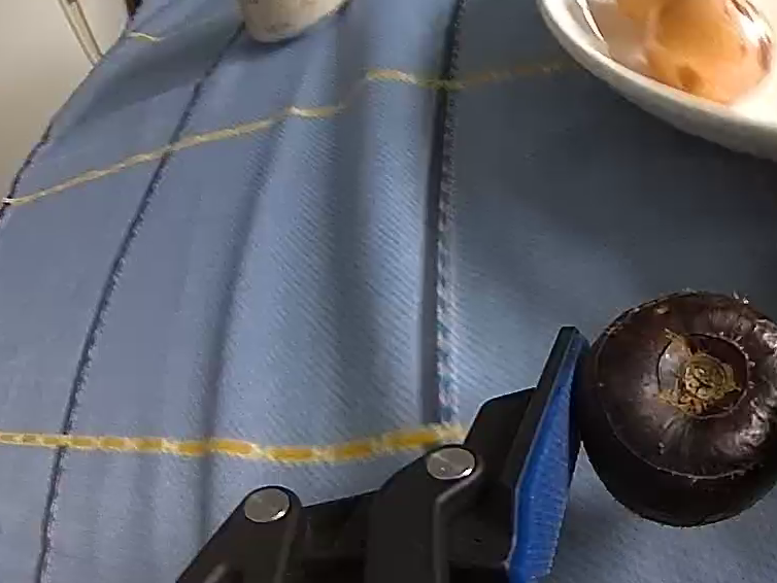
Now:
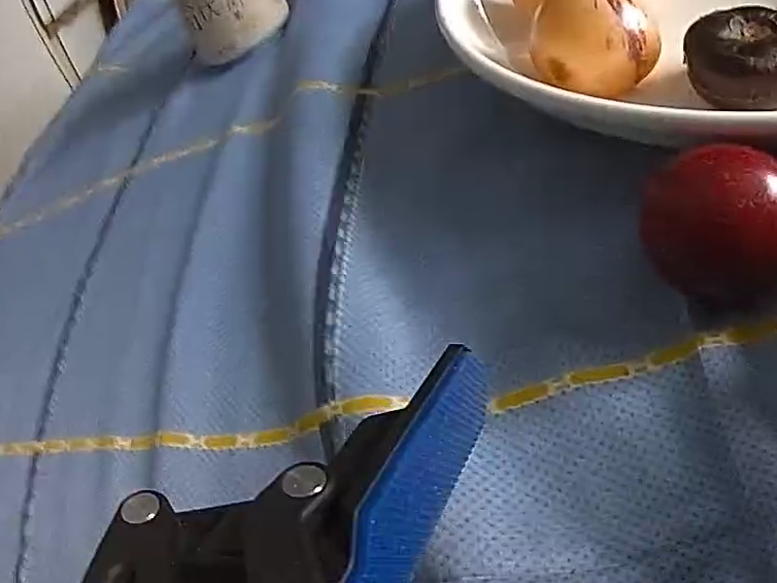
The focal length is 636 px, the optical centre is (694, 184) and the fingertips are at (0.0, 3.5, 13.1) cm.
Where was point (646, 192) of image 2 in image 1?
out of view
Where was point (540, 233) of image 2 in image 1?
[659, 242]
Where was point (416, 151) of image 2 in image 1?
[508, 149]
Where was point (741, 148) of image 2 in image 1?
out of view
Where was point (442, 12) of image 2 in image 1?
[547, 6]
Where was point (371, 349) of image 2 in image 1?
[481, 352]
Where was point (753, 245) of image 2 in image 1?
out of view
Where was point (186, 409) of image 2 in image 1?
[246, 413]
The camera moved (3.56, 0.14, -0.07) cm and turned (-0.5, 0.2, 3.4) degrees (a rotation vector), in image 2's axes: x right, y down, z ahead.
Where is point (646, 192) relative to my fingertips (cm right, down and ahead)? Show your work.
In image 1: out of view, so can't triangulate
Depth by eye ≈ 15.0 cm
Right of the camera = (x − centre x) × depth ÷ focal length = (646 − 694) × 15.0 ÷ 636 = -1.1 cm
Down from the camera = (y − centre y) × depth ÷ focal length = (192 − 184) × 15.0 ÷ 636 = 0.2 cm
From the fingertips = (right, down, depth) − fingertips = (-1.1, 0.2, 15.0) − (0.0, 3.5, 13.1) = (-1.1, -3.3, 1.9) cm
Would closing now pinch that exact spot? no
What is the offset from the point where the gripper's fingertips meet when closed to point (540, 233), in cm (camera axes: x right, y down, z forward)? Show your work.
In image 1: (659, 242)
Lens distortion: small
With the camera's turn undone = (659, 242) rotated by (0.5, -0.2, -3.4) degrees = (660, 238)
Shift in x = 660 − 540 = 120 px
Pixels from centre = 660 − 694 = -34 px
Depth = (focal length × move right − pixels from centre × move ahead) ÷ shift = (636 × 3.56 − (-34) × (-0.07)) ÷ 120 = (2264.16 − 2.38) ÷ 120 = 2261.78 ÷ 120 = 18.8 cm
Right of the camera ≈ -4.7 cm
Down from the camera ≈ 1.5 cm
From the fingertips = (right, down, depth) − fingertips = (-4.7, 1.5, 18.8) − (0.0, 3.5, 13.1) = (-4.7, -2.0, 5.7) cm
Would closing now pinch that exact spot? no
